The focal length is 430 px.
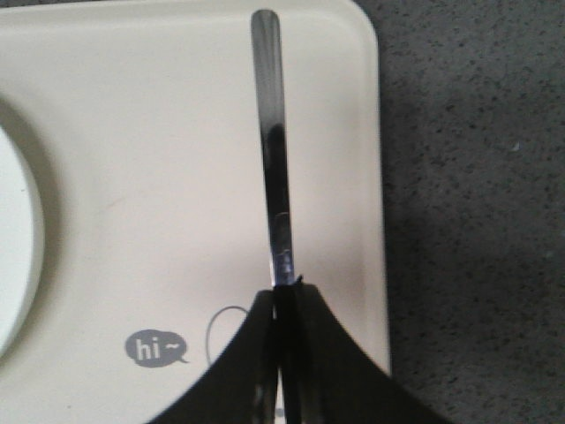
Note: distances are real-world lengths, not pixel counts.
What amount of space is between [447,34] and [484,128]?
2.02 inches

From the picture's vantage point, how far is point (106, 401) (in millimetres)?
218

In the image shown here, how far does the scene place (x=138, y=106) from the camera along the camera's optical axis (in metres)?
0.236

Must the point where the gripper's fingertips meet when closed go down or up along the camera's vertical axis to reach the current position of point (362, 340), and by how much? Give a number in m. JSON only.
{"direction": "down", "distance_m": 0.033}

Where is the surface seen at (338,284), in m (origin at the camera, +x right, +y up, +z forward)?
(0.028, -0.040, 0.210)

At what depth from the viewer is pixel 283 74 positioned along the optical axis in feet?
0.747

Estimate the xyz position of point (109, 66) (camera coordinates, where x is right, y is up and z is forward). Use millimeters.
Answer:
(-93, 74, 241)

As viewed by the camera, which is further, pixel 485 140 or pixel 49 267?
pixel 49 267

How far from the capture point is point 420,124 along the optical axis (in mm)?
216

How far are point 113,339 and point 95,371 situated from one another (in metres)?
0.018

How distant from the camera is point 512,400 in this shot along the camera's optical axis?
0.640ft

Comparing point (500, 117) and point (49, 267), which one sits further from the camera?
point (49, 267)

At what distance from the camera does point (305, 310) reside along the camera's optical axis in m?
0.099

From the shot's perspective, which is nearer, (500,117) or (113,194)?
(500,117)

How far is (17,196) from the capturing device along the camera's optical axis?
0.743 ft

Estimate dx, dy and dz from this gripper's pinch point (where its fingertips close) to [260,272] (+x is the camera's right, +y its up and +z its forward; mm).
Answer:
(-12, -3, 100)

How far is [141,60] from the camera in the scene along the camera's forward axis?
239 millimetres

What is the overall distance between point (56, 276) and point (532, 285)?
23.5cm

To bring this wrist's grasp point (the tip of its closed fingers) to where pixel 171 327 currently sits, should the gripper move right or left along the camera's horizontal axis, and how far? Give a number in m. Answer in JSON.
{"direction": "left", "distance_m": 0.057}

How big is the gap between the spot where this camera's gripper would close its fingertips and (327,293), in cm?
9.7

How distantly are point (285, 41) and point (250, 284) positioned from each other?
0.127 meters

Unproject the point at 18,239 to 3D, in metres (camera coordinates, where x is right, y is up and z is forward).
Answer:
(-0.133, -0.019, 0.223)

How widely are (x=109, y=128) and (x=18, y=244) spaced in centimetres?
7.4

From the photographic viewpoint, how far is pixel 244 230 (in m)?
0.220

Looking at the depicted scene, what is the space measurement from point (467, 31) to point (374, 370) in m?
0.199
